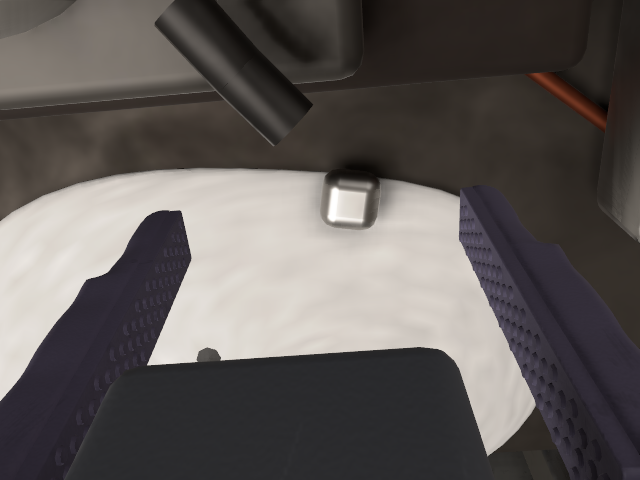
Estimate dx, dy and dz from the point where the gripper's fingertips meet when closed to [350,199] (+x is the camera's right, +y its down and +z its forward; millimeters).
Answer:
(13, -14, 91)

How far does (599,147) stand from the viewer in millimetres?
272

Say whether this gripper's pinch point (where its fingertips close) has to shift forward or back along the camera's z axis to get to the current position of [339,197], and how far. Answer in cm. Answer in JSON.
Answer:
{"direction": "forward", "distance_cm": 9.1}

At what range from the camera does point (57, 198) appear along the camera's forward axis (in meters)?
0.282

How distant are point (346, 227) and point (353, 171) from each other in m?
0.026

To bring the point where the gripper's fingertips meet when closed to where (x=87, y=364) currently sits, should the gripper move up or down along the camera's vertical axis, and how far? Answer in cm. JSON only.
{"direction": "down", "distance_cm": 2.8}

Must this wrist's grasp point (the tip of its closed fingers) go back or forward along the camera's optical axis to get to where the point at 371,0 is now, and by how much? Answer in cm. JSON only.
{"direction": "forward", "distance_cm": 1.9}

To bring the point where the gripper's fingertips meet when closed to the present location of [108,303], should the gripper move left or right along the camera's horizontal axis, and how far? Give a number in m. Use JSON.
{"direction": "left", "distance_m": 0.046}

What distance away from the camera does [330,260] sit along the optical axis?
11.35 inches

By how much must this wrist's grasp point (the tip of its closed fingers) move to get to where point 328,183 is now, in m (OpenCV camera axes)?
(0.003, -0.021, 0.092)

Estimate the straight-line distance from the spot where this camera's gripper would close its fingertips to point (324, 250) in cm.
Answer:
11.8

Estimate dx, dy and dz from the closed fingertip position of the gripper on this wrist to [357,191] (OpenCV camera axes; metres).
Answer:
(0.017, -0.017, 0.090)

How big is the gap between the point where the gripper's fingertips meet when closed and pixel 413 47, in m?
0.074

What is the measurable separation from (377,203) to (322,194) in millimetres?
26

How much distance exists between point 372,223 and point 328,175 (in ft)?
0.100

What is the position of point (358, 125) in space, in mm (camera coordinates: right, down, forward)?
(18, -54, 268)

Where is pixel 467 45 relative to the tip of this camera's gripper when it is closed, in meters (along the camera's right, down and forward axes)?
(0.050, -0.062, 0.025)

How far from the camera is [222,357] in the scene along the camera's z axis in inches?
12.16

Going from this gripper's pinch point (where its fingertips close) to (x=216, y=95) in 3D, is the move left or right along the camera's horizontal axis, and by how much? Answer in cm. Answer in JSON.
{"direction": "left", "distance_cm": 3.8}

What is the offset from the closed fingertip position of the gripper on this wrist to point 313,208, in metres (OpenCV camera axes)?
(-0.004, -0.011, 0.111)
